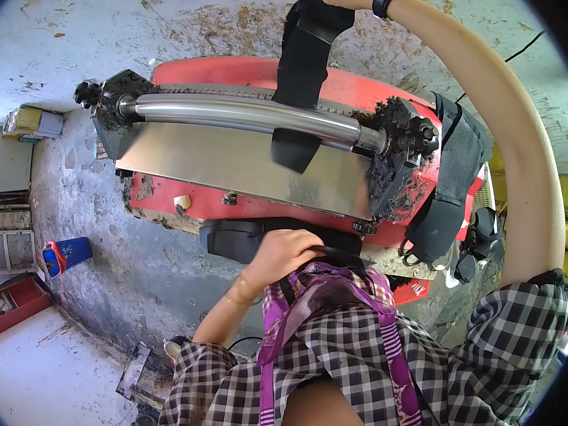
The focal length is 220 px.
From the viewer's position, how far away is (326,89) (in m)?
0.485

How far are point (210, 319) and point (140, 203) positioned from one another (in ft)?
1.401

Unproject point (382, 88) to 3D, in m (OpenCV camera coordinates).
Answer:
(0.274, -0.333, 0.478)

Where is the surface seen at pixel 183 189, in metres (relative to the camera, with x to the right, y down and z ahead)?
(-0.265, -0.062, 0.533)

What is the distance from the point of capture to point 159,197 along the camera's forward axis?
541 millimetres

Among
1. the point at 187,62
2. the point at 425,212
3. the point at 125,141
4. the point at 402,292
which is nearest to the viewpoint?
the point at 425,212

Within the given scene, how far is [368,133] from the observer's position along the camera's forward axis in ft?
0.943

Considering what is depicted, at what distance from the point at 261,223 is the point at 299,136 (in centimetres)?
24.4

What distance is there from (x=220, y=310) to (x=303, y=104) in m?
0.372

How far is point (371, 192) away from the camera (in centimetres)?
33.7

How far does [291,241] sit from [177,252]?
4.059 ft

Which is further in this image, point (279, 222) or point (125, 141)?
point (279, 222)

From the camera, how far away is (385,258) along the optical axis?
1.752 ft

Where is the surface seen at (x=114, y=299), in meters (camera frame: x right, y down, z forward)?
(-1.444, 0.757, 1.344)

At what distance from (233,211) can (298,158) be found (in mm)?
272

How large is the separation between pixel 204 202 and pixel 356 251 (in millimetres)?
410

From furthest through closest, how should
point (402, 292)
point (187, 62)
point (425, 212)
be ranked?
point (402, 292) > point (187, 62) > point (425, 212)

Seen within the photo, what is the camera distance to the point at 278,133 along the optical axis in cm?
32.6

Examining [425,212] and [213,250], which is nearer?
[425,212]

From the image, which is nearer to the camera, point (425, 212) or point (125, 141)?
point (425, 212)

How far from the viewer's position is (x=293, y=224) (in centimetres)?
51.3

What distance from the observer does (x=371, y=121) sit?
349mm

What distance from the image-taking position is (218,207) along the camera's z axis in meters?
0.539
